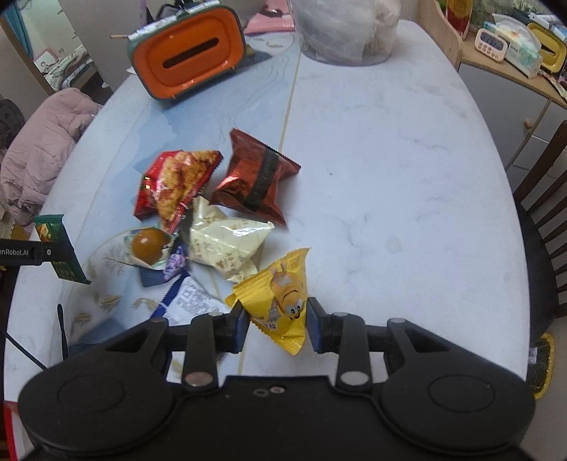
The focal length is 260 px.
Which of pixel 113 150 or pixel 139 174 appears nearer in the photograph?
pixel 139 174

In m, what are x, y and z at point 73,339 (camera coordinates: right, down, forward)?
(-0.272, 0.129, 0.253)

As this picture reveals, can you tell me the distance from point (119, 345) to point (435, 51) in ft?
2.229

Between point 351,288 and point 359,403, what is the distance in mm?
193

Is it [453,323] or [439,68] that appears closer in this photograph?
[453,323]

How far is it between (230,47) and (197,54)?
59 millimetres

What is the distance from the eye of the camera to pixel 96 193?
348mm

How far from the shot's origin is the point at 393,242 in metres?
0.246

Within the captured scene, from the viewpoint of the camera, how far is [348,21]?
0.300 metres

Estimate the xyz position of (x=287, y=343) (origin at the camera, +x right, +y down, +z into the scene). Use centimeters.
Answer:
(0.5, 5.7, 13.9)

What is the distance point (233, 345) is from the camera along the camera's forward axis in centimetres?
9.6

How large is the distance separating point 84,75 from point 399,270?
3648mm

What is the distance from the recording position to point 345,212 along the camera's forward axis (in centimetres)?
26.7

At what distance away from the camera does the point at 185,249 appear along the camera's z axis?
10.61 inches

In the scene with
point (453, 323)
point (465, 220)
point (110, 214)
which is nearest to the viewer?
point (453, 323)

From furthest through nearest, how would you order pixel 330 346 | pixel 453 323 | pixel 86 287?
pixel 86 287, pixel 453 323, pixel 330 346

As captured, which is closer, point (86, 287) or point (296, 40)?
point (86, 287)

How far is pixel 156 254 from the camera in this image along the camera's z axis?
262 millimetres

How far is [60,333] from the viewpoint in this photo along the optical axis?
25.9 cm

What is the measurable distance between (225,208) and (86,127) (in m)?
0.885

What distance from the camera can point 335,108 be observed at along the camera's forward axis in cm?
33.4

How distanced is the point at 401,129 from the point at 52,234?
428 millimetres

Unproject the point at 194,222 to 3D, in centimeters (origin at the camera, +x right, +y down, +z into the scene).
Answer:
(-7.8, -1.7, 23.5)
